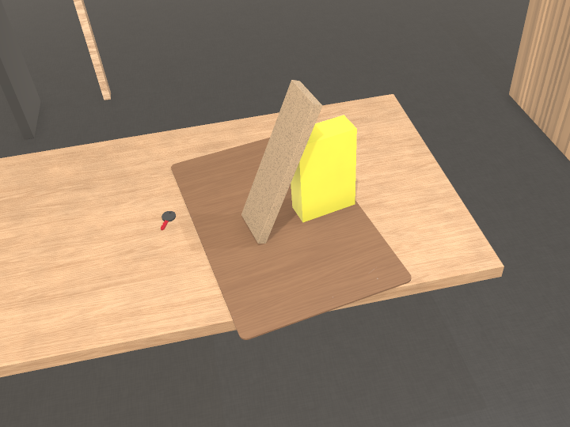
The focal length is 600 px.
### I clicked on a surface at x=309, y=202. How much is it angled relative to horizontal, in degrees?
90

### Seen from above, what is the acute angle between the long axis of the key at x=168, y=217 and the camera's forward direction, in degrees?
17

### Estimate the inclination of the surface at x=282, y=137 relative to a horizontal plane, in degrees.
65

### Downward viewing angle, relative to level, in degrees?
43

